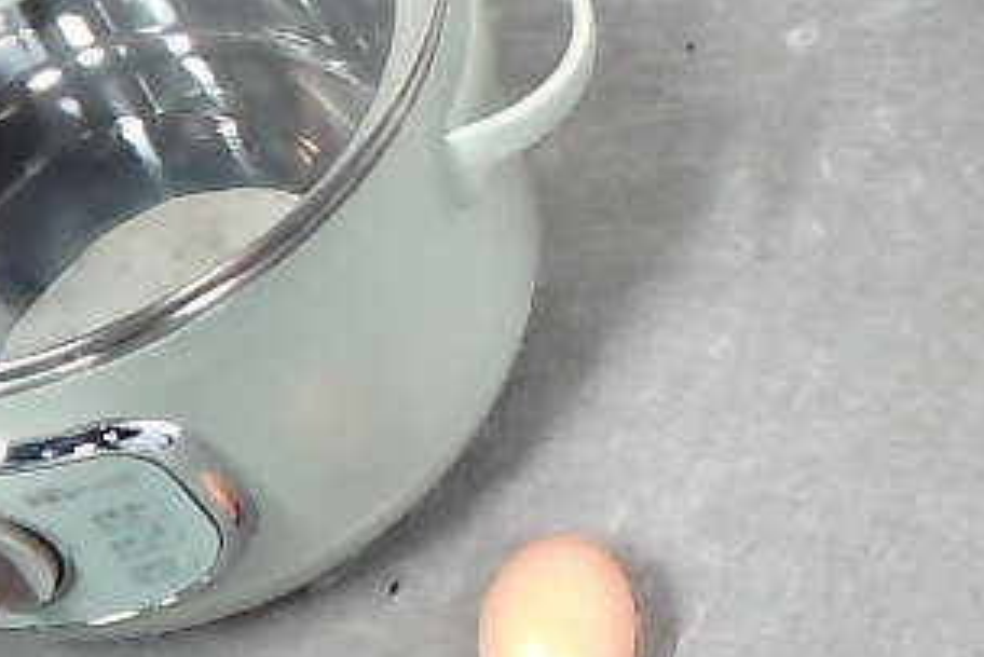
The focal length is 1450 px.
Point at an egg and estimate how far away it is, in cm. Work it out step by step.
Pixel: (561, 603)
Opposite edges: (480, 637), (636, 637)
Span in the image = 636 - 480 = 156 px
Actual span ~ 4.2 cm
Distance from the camera = focal length * actual span / span in the image = 1450 * 4.2 / 156 = 39.0 cm
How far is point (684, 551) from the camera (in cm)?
43.3
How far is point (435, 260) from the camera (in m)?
0.380
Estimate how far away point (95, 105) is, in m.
0.477
